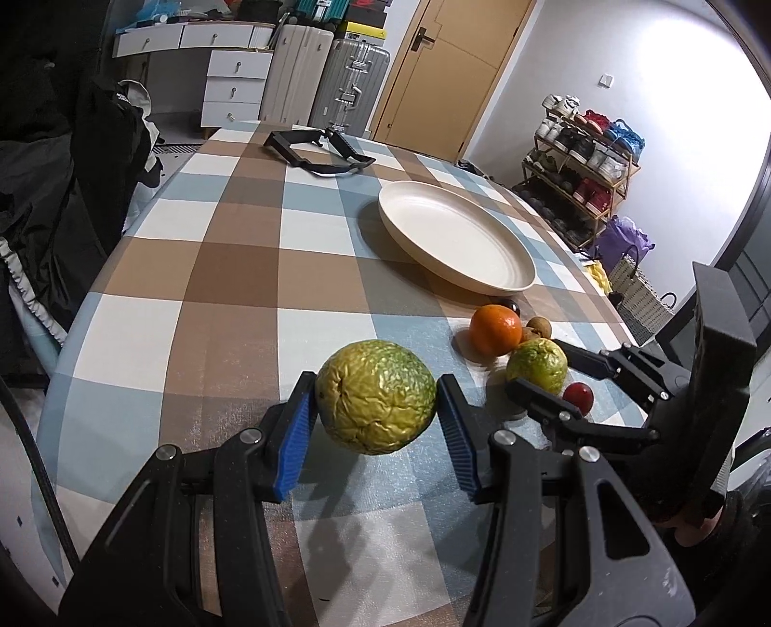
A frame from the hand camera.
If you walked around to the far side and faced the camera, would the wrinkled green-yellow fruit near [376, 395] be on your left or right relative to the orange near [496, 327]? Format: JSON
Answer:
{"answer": "right"}
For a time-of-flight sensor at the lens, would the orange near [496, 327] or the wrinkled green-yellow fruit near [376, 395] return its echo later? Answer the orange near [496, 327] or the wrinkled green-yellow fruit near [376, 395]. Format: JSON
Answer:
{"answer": "the orange"}
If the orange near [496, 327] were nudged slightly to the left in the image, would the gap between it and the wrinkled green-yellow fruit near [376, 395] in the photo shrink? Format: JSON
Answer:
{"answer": "yes"}
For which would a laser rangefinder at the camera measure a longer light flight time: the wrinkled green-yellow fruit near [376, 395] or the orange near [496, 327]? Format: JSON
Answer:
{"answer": "the orange"}
